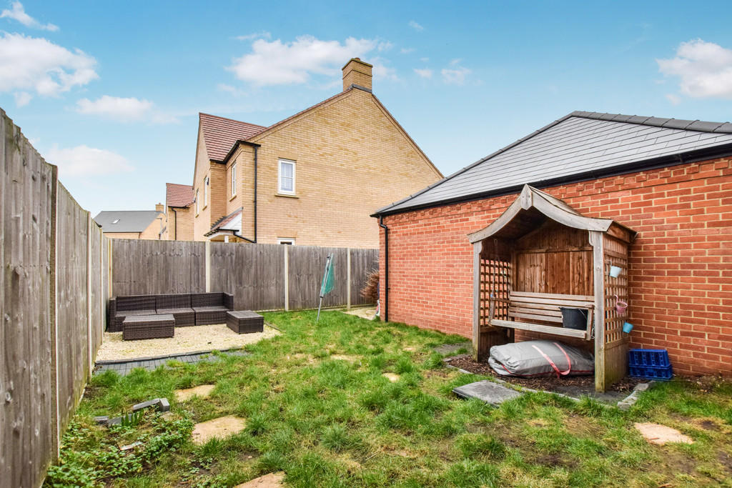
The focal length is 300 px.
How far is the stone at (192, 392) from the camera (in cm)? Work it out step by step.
Opposite edges: (174, 396), (214, 388)
Actual size ≈ 39.0 cm
Apparent size = √((214 - 174)² + (396 - 388)²) = 41 px
Depth = focal length · actual size / apparent size = 300 · 39.0 / 41 = 285.4 cm
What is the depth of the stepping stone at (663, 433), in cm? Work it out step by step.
Opposite edges: (636, 430), (693, 441)
Actual size ≈ 43.3 cm
Apparent size = √((693 - 636)² + (441 - 430)²) = 58 px
Depth = focal length · actual size / apparent size = 300 · 43.3 / 58 = 224.0 cm
